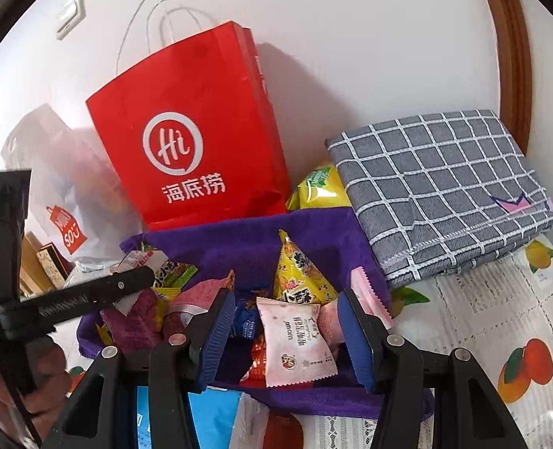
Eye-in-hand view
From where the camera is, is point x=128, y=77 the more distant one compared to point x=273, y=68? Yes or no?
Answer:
No
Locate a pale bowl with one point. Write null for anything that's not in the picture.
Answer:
null
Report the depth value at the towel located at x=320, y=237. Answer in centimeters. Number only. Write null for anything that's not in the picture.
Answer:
27.6
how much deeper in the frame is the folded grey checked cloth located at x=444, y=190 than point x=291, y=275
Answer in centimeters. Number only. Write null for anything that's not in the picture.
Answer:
4.2
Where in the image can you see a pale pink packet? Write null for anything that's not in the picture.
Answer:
x=297, y=341
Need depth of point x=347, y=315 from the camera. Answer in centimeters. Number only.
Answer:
9.9
